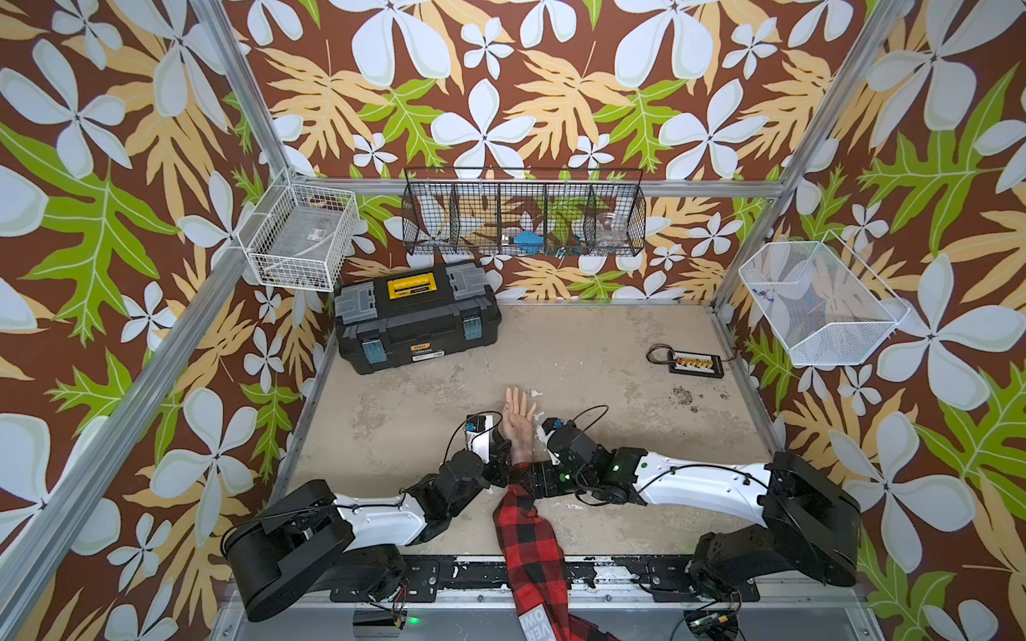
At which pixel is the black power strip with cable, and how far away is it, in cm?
(696, 364), 107.0 cm
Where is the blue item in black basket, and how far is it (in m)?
(530, 243), 0.958 m
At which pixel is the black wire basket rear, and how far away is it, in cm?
(477, 212), 99.2 cm
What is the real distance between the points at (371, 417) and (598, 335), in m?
0.669
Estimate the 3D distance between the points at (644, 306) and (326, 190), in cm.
94.9
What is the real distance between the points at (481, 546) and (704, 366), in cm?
73.7
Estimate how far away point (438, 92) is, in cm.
80.0
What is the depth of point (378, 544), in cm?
55.8
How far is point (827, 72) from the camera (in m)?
0.785
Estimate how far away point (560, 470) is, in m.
0.734
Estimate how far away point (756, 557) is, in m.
0.540
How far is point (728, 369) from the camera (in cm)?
108.5
